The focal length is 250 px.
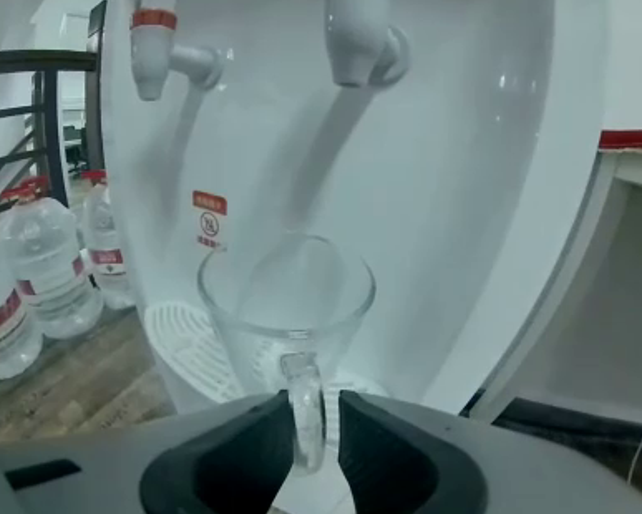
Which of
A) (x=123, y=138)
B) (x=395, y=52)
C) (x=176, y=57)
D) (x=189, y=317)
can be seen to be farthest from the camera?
(x=189, y=317)

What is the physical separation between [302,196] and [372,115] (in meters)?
0.051

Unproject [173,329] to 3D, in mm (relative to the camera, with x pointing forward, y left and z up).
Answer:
(196, 131, -63)

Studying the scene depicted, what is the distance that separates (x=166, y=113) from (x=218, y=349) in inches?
6.92

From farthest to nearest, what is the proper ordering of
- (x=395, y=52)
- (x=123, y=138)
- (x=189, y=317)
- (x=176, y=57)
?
(x=189, y=317)
(x=123, y=138)
(x=176, y=57)
(x=395, y=52)

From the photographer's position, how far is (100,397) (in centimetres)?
53.6

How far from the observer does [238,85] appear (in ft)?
0.373

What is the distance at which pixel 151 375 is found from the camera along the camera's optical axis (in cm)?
65.2

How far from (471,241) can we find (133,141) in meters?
0.214

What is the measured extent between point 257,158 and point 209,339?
0.148m

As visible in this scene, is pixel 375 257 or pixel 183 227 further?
pixel 183 227

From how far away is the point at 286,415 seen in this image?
0.300 ft

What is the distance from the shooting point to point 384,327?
0.133 m

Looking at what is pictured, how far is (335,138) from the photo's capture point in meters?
0.108

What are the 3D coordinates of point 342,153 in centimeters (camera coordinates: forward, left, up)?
(10.9, -1.0, 4.7)

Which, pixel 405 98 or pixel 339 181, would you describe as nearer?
pixel 405 98

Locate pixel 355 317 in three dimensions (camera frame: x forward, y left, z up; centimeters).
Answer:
(13.8, -2.0, -3.4)

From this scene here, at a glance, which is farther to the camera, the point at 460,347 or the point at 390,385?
the point at 390,385

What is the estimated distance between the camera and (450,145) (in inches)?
3.47

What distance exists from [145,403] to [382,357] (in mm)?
791

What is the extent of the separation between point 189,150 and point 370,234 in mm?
124

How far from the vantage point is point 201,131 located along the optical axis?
13.4cm

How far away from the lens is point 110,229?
2.340ft
